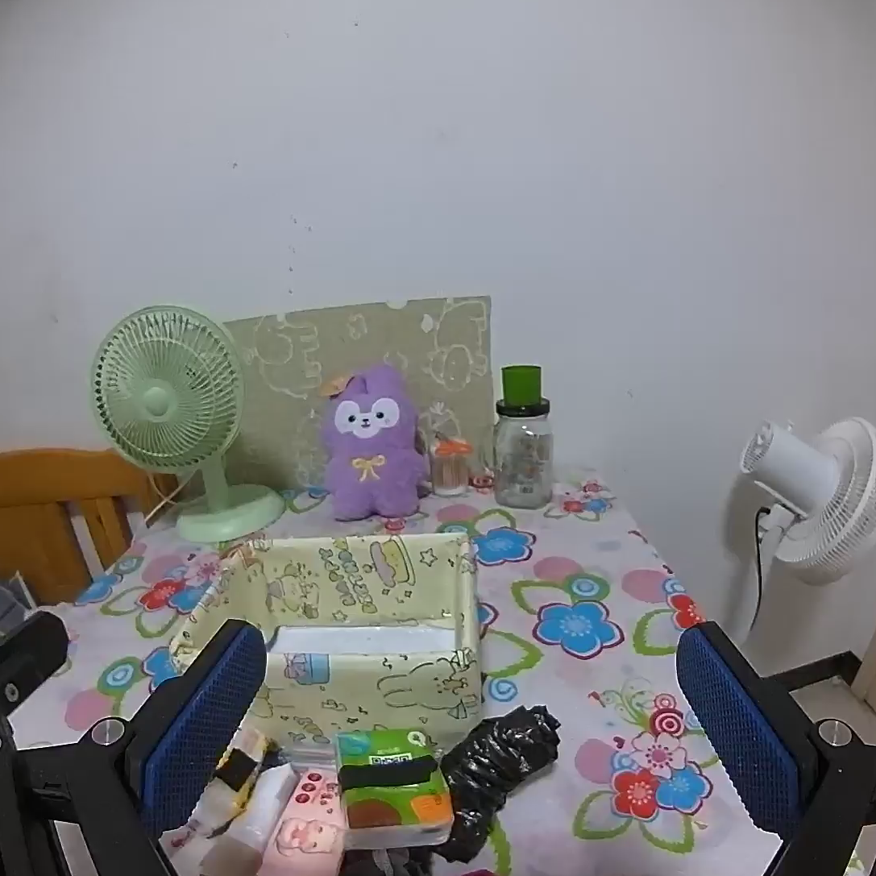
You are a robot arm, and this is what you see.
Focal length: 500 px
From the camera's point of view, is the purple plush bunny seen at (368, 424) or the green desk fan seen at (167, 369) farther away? purple plush bunny
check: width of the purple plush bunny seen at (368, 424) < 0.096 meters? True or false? false
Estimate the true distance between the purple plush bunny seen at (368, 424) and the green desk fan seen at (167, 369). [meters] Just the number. 0.277
